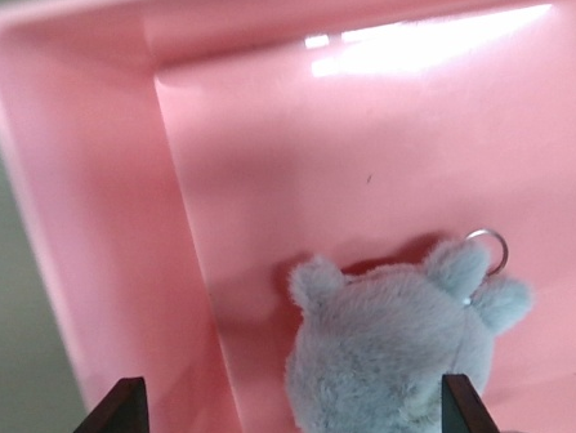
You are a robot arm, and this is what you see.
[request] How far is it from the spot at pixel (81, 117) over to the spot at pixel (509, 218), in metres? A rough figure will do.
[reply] ~0.19 metres
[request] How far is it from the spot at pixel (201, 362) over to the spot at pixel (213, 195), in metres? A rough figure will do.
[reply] ~0.08 metres
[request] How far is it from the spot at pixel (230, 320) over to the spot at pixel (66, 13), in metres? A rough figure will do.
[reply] ~0.17 metres
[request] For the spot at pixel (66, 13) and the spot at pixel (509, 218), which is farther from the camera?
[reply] the spot at pixel (509, 218)
